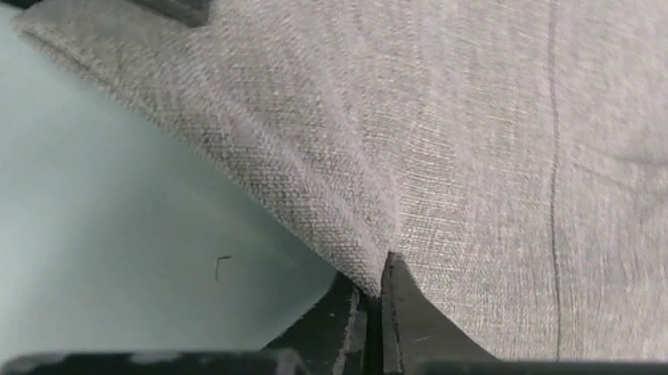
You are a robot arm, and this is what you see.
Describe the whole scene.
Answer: A greyish-beige woven fabric with a seam line fills the right side and top of the view, and dark gripper tips at the bottom pinch its edge. Folds spread out from the pinched spot. On the left is a smooth, pale greenish-grey surface with a small dark angular mark on it.
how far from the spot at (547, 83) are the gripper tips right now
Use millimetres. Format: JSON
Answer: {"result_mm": 113}
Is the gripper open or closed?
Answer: The gripper looks closed, with its tips pinching the edge of the fabric.
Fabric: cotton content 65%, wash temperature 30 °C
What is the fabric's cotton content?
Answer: The fabric's cotton content is 65%.
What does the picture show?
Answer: A dark gripper is pinching a piece of greyish-beige woven fabric above a pale, smooth surface.
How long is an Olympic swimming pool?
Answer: 50 metres
